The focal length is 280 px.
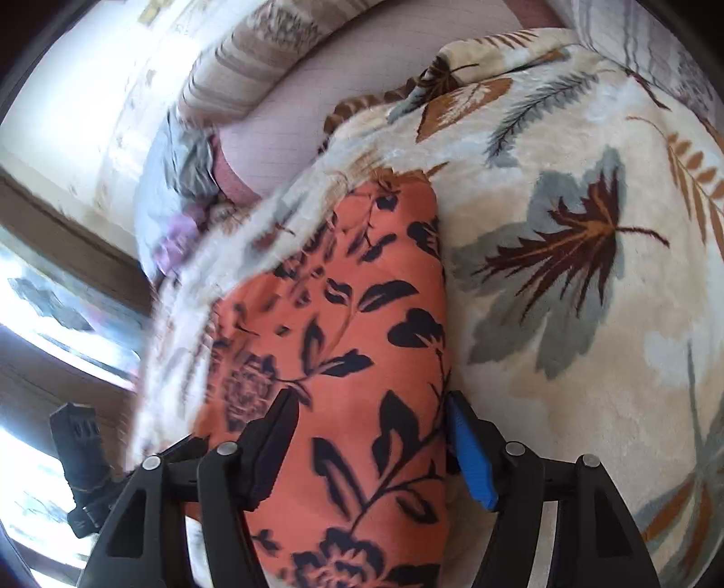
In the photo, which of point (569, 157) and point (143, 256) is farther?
point (143, 256)

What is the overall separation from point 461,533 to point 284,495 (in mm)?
89

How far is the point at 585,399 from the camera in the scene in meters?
0.095

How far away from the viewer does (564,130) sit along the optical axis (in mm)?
147

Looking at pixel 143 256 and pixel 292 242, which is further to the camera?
pixel 143 256

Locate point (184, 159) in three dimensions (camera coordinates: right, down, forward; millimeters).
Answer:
(-442, -385, 491)

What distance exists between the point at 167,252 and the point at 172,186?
171 mm

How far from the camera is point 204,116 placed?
1.092 feet

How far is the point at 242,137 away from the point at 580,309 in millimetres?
594

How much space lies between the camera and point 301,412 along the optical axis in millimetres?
132

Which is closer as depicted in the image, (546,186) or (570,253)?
(570,253)

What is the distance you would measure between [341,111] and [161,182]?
0.564m

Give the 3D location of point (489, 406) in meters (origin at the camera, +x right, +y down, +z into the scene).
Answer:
(0.061, 0.044, 0.124)

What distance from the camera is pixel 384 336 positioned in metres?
0.124

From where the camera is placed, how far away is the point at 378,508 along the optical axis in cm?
8.8

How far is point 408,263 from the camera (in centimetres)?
14.0

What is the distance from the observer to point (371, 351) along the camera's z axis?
12.3 cm

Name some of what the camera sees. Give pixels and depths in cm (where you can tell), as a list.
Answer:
- blanket (588, 271): 11.4 cm
- bright window (35, 326)
